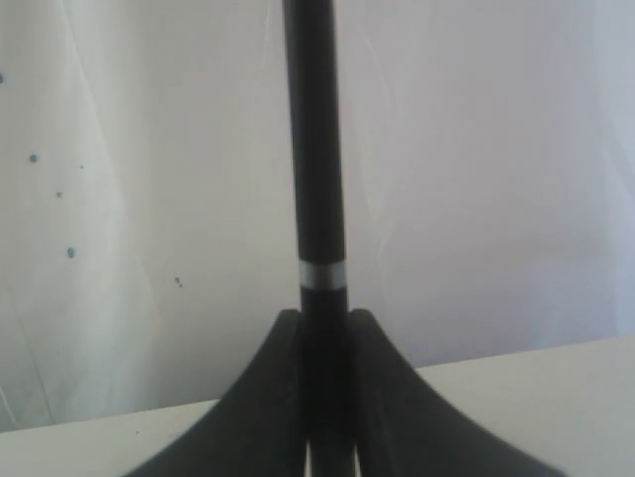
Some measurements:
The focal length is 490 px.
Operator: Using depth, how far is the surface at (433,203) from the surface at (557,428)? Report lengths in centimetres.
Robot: about 23.1 centimetres
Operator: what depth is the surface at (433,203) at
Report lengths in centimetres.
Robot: about 51.3 centimetres
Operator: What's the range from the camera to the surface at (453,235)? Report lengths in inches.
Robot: about 20.6 inches
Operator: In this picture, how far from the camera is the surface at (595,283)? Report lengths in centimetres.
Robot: about 54.3 centimetres
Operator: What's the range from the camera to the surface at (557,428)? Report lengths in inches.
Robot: about 14.9 inches
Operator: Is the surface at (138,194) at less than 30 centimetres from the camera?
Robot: no
